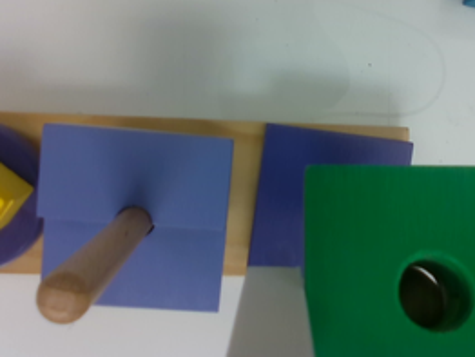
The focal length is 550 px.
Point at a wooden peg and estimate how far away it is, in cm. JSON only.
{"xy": [73, 287], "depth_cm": 14.0}
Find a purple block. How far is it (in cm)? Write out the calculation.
Location: (100, 171)
Edge pixels: (38, 210), (224, 225)
Size in pixels = √((224 - 38)² + (225 - 210)²) = 187 px
Physical size ≈ 7.6 cm
Distance from the camera = focal length × physical size / size in pixels = 550 × 7.6 / 187 = 22.4 cm
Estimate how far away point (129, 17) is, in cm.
31.5
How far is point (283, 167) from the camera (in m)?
0.287
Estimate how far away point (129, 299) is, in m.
0.244
